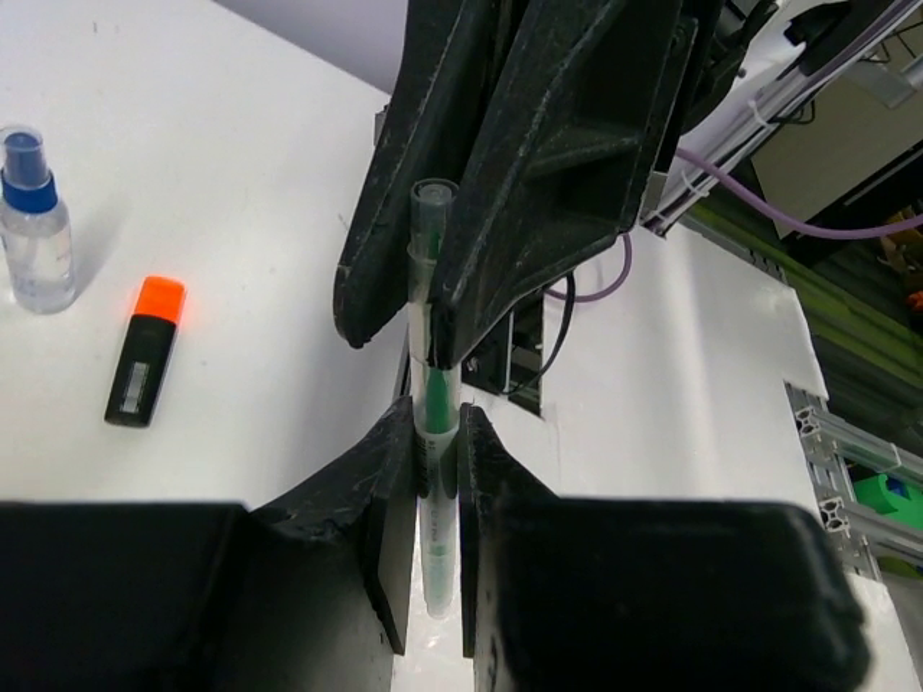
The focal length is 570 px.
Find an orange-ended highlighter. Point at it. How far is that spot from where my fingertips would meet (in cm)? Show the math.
Where the fingertips would meet: pixel (438, 414), depth ≈ 14.9 cm
Orange-ended highlighter: pixel (152, 327), depth ≈ 36.3 cm
Forward = object depth − fingertip depth = 36.3 − 14.9 = 21.4 cm
Right of the fingertips ≈ -19.4 cm
Down from the fingertips ≈ -3.2 cm
Distance = √(forward² + right² + down²) = √(21.4² + (-19.4)² + (-3.2)²) = 29.1 cm
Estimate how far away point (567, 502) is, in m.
0.035
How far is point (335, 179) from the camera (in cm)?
53.4
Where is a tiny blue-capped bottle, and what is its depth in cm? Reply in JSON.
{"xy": [33, 212], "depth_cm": 28.7}
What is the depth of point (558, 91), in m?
0.092
